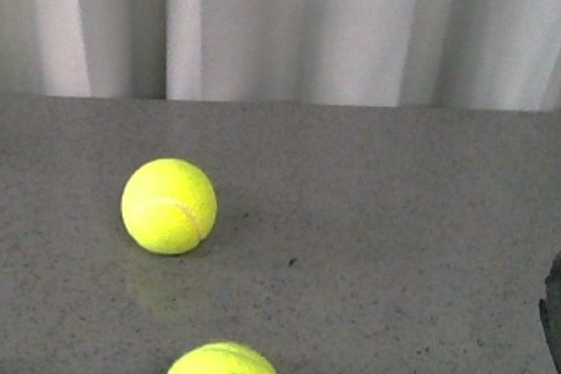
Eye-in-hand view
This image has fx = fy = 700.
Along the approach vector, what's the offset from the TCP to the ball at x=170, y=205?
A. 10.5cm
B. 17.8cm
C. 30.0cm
C
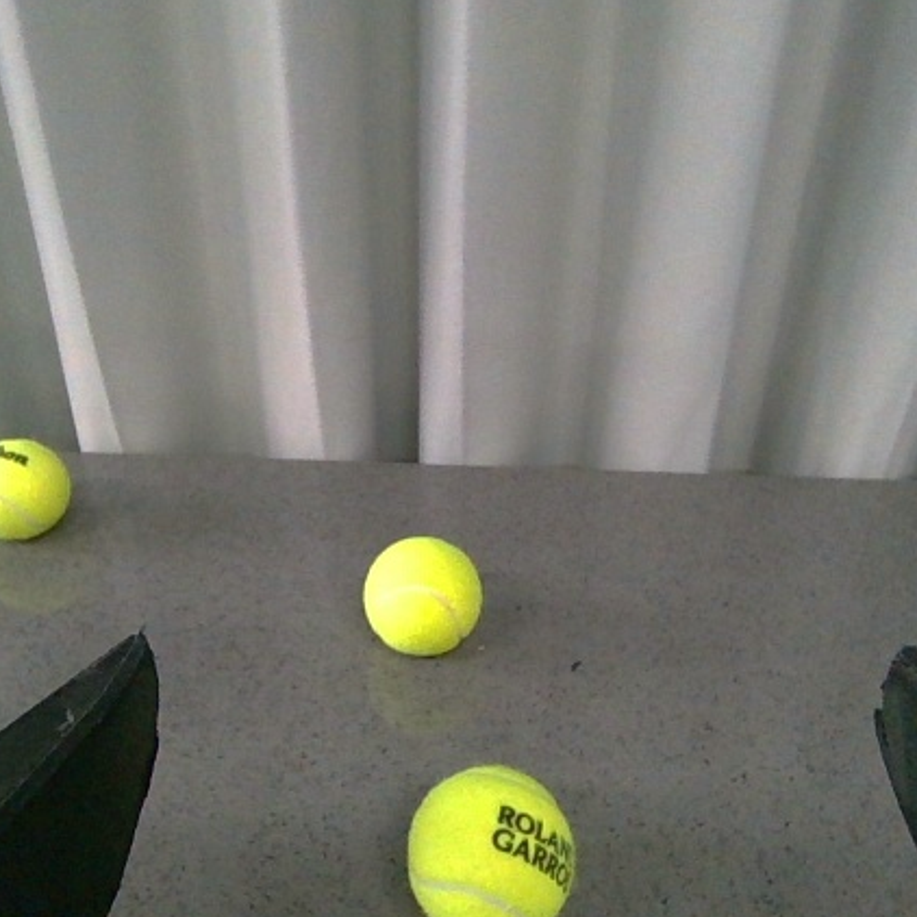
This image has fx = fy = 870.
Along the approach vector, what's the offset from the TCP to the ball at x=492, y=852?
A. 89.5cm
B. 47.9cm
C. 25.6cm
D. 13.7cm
D
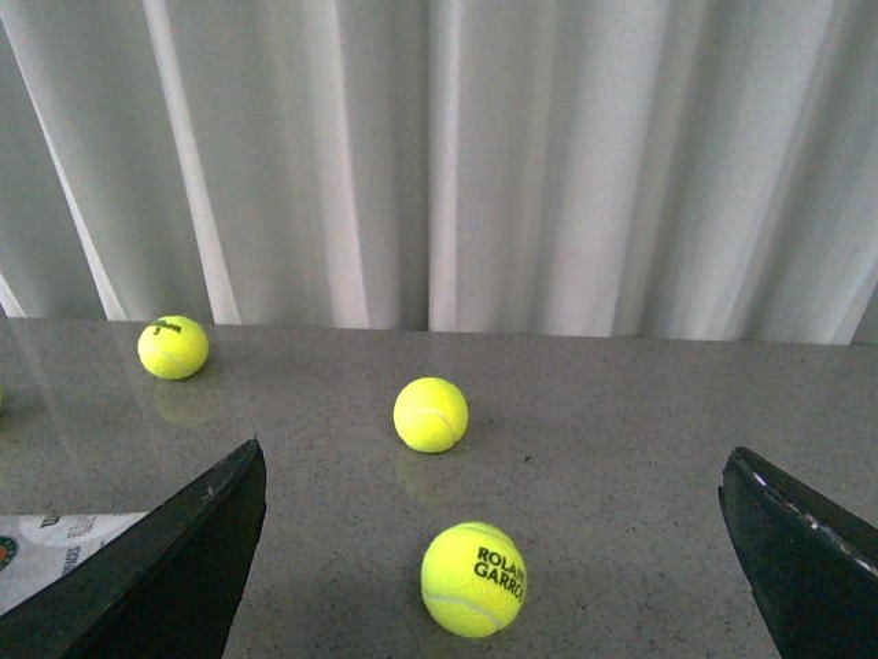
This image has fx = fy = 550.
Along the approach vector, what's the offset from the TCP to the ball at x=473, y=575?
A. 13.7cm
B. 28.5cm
A
